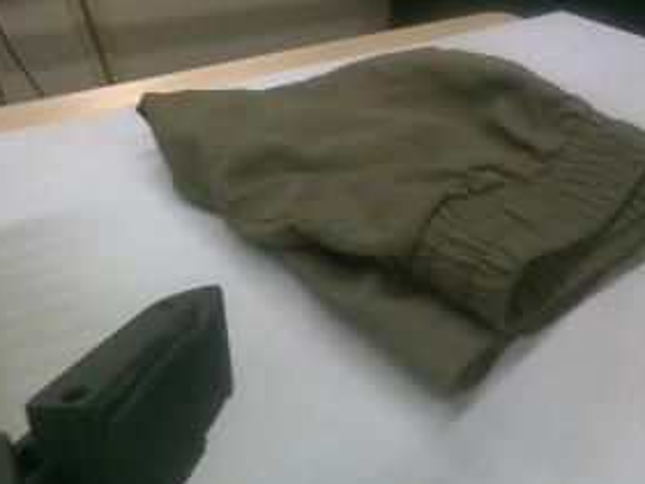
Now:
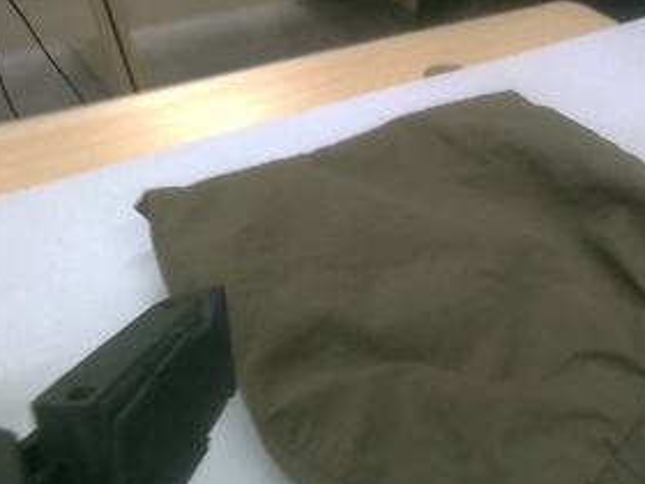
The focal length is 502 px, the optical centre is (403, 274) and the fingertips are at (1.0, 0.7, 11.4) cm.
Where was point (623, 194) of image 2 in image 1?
[501, 83]
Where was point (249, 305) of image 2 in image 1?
[218, 140]
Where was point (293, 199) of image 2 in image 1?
[254, 100]
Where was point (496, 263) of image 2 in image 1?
[408, 132]
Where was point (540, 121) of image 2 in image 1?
[447, 53]
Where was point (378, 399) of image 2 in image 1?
[309, 184]
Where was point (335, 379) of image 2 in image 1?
[279, 177]
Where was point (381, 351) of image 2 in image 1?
[316, 170]
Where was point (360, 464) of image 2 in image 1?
[293, 209]
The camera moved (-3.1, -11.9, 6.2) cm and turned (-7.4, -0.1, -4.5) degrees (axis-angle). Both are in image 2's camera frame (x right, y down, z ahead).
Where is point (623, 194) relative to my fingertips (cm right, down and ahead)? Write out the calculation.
Match in image 1: (501, 83)
Lens distortion: small
Corrected for the turn = (501, 83) rotated by (7.4, 0.1, 4.5) degrees = (526, 14)
Disparity in y = 14 - 194 = -180 px
Pixels from centre = 14 - 274 = -260 px
Depth = (focal length × move down - pixels from centre × move ahead) / disparity = (502 × (-11.9) - (-260) × 6.2) / (-180) = (-5973.8 - (-1612)) / (-180) = -4361.8 / (-180) = 24.2 cm
Right of the camera = (x - centre x) × depth / focal length = (623 - 403) × 24.2 / 502 = 10.6 cm
Down from the camera = (y - centre y) × depth / focal length = (194 - 274) × 24.2 / 502 = -3.9 cm
From the fingertips = (right, down, depth) - fingertips = (10.6, -3.9, 24.2) - (1.0, 0.7, 11.4) = (9.6, -4.6, 12.8) cm
Would closing now pinch that exact spot? no
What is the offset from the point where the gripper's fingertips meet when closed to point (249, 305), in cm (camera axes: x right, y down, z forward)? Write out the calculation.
Match in image 1: (218, 140)
Lens distortion: small
Corrected for the turn = (218, 140) rotated by (7.4, 0.1, 4.5) degrees = (225, 53)
Disparity in y = 53 - 305 = -252 px
Pixels from centre = 53 - 274 = -221 px
Depth = (focal length × move down - pixels from centre × move ahead) / disparity = (502 × (-11.9) - (-221) × 6.2) / (-252) = (-5973.8 - (-1370.2)) / (-252) = -4603.6 / (-252) = 18.3 cm
Right of the camera = (x - centre x) × depth / focal length = (249 - 403) × 18.3 / 502 = -5.6 cm
Down from the camera = (y - centre y) × depth / focal length = (305 - 274) × 18.3 / 502 = 1.1 cm
From the fingertips = (right, down, depth) - fingertips = (-5.6, 1.1, 18.3) - (1.0, 0.7, 11.4) = (-6.6, 0.4, 6.9) cm
Would closing now pinch that exact spot? no
